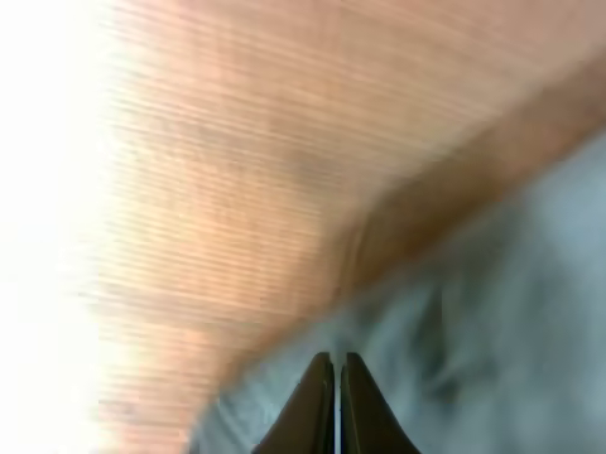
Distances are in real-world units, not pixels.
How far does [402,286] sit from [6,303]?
0.120 m

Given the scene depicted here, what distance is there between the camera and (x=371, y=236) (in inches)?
5.47

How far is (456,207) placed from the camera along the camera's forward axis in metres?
0.143

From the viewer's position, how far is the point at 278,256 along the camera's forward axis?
0.134 metres

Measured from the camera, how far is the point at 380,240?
0.459 ft

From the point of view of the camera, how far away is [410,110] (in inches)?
5.28

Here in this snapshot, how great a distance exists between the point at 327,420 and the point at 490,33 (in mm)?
134

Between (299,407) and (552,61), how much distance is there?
148 mm

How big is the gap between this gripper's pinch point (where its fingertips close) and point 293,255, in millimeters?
48

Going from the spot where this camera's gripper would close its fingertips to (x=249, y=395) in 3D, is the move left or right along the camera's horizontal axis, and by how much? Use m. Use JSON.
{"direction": "left", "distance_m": 0.026}

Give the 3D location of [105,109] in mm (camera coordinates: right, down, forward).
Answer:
(-54, -33, 118)

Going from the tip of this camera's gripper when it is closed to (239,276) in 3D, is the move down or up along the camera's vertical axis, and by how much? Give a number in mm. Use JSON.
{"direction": "up", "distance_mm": 18}

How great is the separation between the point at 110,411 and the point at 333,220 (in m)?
0.092

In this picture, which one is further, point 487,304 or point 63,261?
point 487,304

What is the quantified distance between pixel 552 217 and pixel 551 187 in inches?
0.48

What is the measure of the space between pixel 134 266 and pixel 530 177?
0.462 ft

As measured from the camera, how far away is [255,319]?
136 mm

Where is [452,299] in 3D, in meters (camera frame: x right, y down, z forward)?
(0.056, 0.027, 0.150)

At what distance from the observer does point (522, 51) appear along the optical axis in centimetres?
13.8

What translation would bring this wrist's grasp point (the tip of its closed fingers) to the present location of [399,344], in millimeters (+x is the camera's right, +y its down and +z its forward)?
(27, 10, 54)

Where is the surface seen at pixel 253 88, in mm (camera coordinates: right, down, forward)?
(-15, -41, 124)

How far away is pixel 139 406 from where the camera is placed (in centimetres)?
13.3

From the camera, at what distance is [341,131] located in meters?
0.131

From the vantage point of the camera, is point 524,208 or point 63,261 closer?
point 63,261
